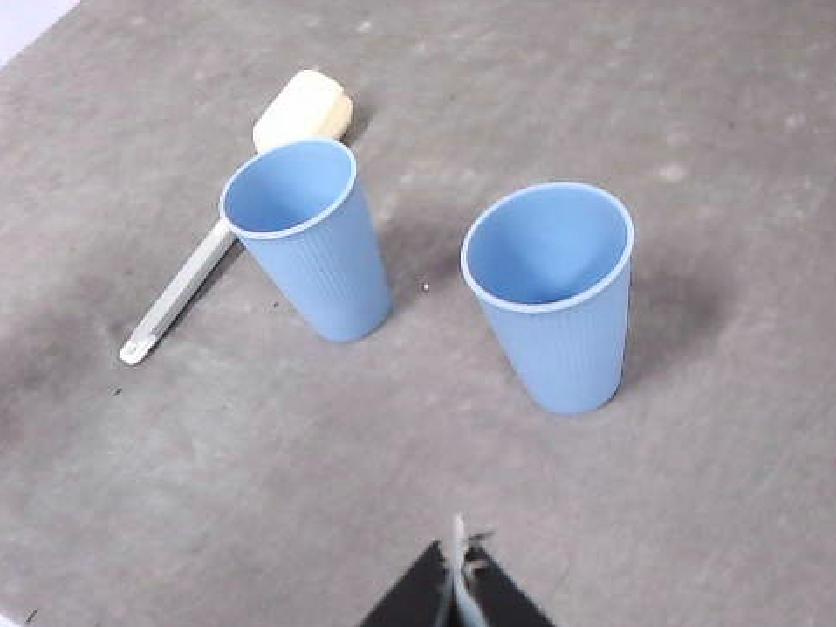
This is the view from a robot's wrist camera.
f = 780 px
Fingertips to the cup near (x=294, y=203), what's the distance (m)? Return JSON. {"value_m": 0.399}
